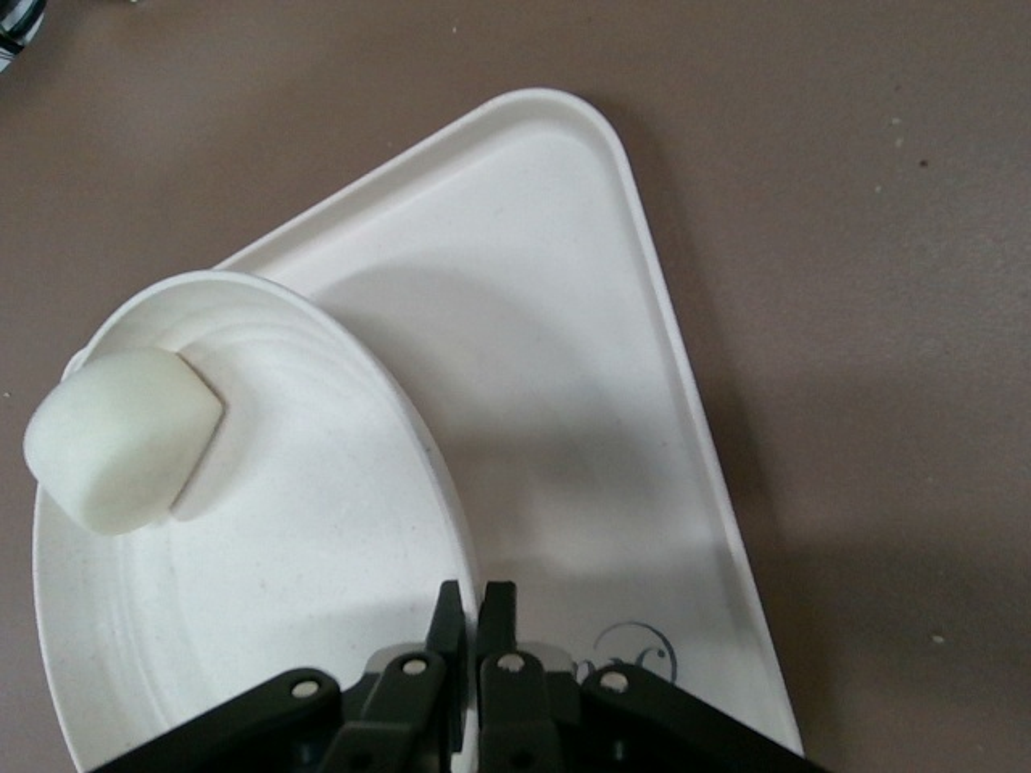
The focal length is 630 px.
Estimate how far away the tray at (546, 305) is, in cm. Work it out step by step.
Real size ≈ 18.0 cm
Edge pixels: (390, 161), (772, 641)
Size in pixels = √((772 - 390)² + (641 - 161)²) = 613 px
Depth = focal length × real size / size in pixels = 630 × 18.0 / 613 = 18.5 cm
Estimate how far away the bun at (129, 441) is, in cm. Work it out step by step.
Real size ≈ 5.2 cm
Edge pixels: (67, 379), (180, 491)
Size in pixels = √((180 - 67)² + (491 - 379)²) = 159 px
Depth = focal length × real size / size in pixels = 630 × 5.2 / 159 = 20.6 cm
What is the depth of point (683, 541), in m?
0.173
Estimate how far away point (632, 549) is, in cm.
18.0
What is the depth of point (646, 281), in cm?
17.5
